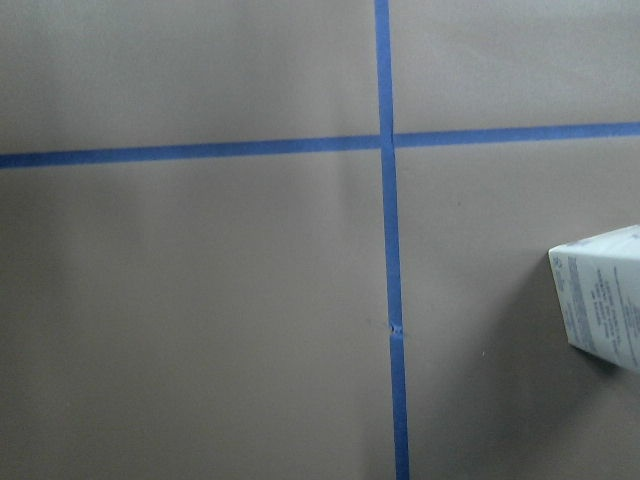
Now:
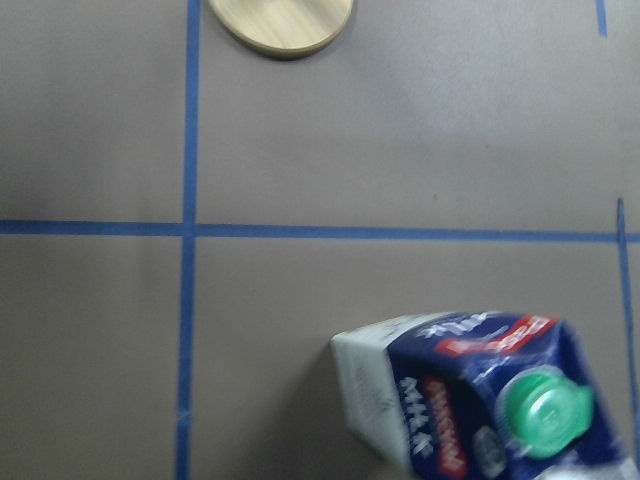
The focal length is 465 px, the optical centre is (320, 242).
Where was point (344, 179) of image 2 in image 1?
[558, 68]
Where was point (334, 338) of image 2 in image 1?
[552, 251]
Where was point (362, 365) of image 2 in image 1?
[609, 278]
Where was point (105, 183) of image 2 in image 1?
[300, 97]
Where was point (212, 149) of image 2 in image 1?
[407, 48]
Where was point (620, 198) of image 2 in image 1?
out of view
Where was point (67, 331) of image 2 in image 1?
[279, 250]
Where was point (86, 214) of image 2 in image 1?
[285, 132]
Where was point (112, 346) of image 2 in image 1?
[322, 264]
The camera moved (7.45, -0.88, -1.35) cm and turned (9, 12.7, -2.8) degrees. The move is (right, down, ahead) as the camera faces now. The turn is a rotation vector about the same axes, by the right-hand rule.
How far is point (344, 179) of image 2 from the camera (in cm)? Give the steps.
Same point in image 1: (558, 68)
Lens distortion: small
Corrected for the turn = (558, 68) rotated by (-9, -12.7, 2.8) degrees = (438, 166)
Disparity in x = 438 - 344 = 94 px
Pixels from centre = 438 - 320 = 118 px
Depth = (focal length * move right - pixels from centre * move ahead) / disparity = (465 * 7.45 - 118 * (-1.35)) / 94 = (3464.25 - (-159.3)) / 94 = 3623.55 / 94 = 38.5 cm
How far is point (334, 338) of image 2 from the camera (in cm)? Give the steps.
Same point in image 1: (552, 251)
Lens distortion: small
Corrected for the turn = (552, 251) rotated by (-9, -12.7, 2.8) degrees = (435, 330)
Disparity in x = 435 - 334 = 101 px
Pixels from centre = 435 - 320 = 115 px
Depth = (focal length * move right - pixels from centre * move ahead) / disparity = (465 * 7.45 - 115 * (-1.35)) / 101 = (3464.25 - (-155.25)) / 101 = 3619.5 / 101 = 35.8 cm
